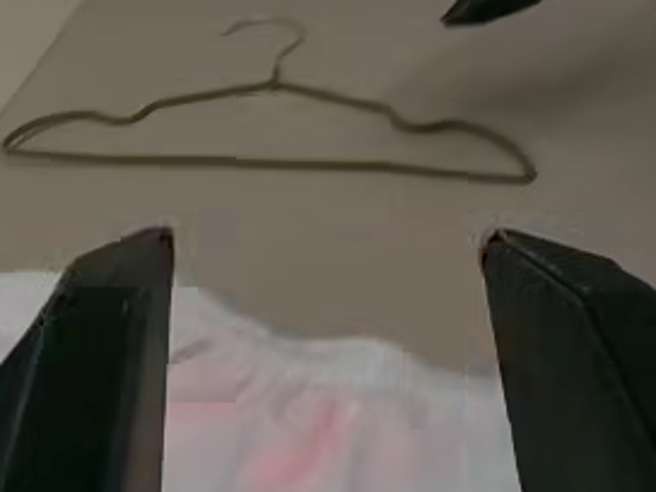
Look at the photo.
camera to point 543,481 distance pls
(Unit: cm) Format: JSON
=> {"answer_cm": 8.9}
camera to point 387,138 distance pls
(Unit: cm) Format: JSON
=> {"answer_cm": 51.8}
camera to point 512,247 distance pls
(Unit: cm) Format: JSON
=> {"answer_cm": 10.0}
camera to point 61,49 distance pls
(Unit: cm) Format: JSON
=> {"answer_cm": 61.3}
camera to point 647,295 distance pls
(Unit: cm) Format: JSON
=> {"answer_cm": 8.3}
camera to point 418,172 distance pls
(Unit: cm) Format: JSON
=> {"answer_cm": 49.4}
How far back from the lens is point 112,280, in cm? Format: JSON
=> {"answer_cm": 8.0}
